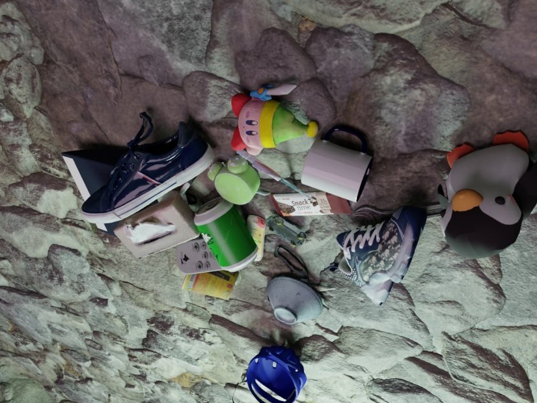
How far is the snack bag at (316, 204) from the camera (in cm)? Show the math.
Edges: (273, 205), (348, 202)
Real size parallel to the image plane ≈ 14.1 cm
Size in pixels = √((348 − 273)² + (205 − 202)²) = 75 px
Focal length ≈ 600 px
Depth = focal length × real size ÷ size in pixels = 600 × 14.1 ÷ 75 = 112.8 cm
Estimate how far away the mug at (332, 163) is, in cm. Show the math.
Edges: (349, 126), (326, 192)
Real size parallel to the image plane ≈ 11.5 cm
Size in pixels = √((349 − 326)² + (192 − 126)²) = 70 px
Depth = focal length × real size ÷ size in pixels = 600 × 11.5 ÷ 70 = 98.6 cm
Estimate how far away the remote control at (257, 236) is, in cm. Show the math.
Edges: (254, 214), (260, 260)
Real size parallel to the image plane ≈ 9.8 cm
Size in pixels = √((260 − 254)² + (260 − 214)²) = 46 px
Depth = focal length × real size ÷ size in pixels = 600 × 9.8 ÷ 46 = 127.8 cm
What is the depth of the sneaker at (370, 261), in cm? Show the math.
Edges: (423, 208), (363, 293)
Real size parallel to the image plane ≈ 18.4 cm
Size in pixels = √((423 − 363)² + (293 − 208)²) = 104 px
Depth = focal length × real size ÷ size in pixels = 600 × 18.4 ÷ 104 = 106.2 cm
